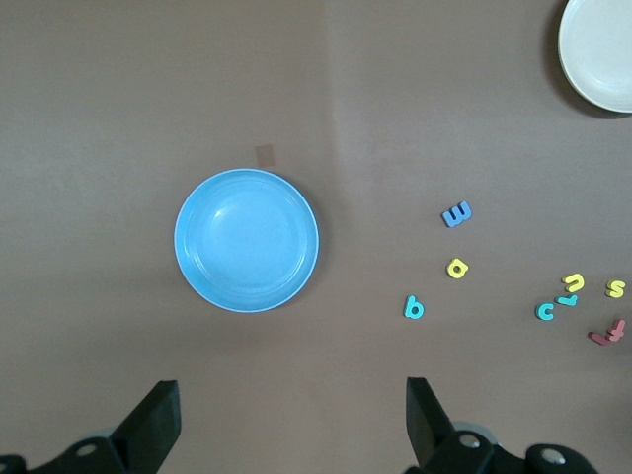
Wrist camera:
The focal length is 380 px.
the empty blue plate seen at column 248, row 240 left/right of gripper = left
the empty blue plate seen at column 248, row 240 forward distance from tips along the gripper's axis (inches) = 15.1
